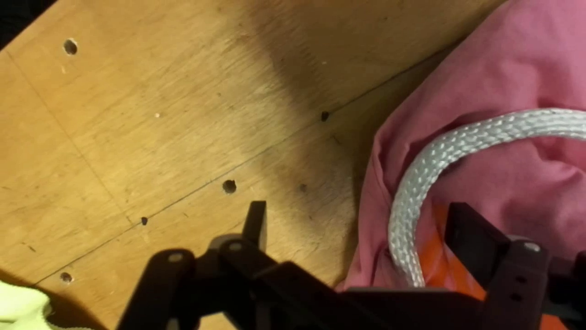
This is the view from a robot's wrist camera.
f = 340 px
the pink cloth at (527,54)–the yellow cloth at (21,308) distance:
37.7 centimeters
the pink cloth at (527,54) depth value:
15.4 centimeters
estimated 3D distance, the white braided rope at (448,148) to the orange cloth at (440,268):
6.3 centimeters
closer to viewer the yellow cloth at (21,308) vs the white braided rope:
The white braided rope
